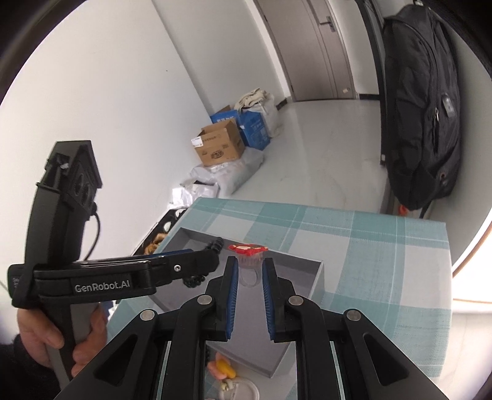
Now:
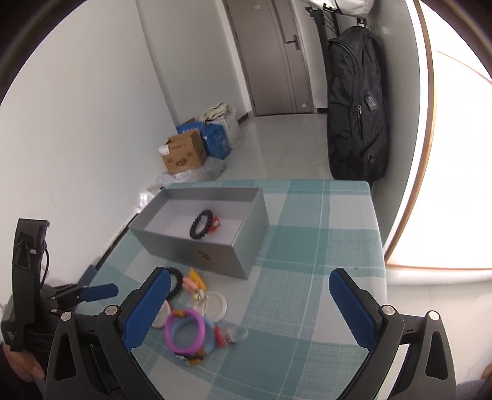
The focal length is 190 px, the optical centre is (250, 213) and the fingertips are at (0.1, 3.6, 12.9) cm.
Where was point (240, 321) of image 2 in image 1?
out of view
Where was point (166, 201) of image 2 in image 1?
[188, 240]
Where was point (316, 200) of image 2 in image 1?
[388, 253]
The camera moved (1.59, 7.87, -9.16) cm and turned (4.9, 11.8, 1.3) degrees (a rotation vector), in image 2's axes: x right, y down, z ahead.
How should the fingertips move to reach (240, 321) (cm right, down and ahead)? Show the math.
In image 1: out of view, so can't triangulate
Estimated depth ≈ 17.2 cm
Right of the camera ≈ -1.1 cm
Down from the camera ≈ 11.0 cm
Offset = (right, down, depth) − fingertips = (-1.1, 11.0, 17.2) − (0.1, 3.6, 12.9) = (-1.2, 7.4, 4.3) cm
Between the fingers? no
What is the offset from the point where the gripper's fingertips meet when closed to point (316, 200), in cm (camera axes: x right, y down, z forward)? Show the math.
In image 1: (388, 253)
Lens distortion: too large to triangulate
Estimated depth ≈ 28.5 cm
Right of the camera ≈ 10.4 cm
Down from the camera ≈ -2.1 cm
Offset = (right, down, depth) − fingertips = (10.4, -2.1, 28.5) − (0.1, 3.6, 12.9) = (10.3, -5.7, 15.6) cm
Between the fingers? no
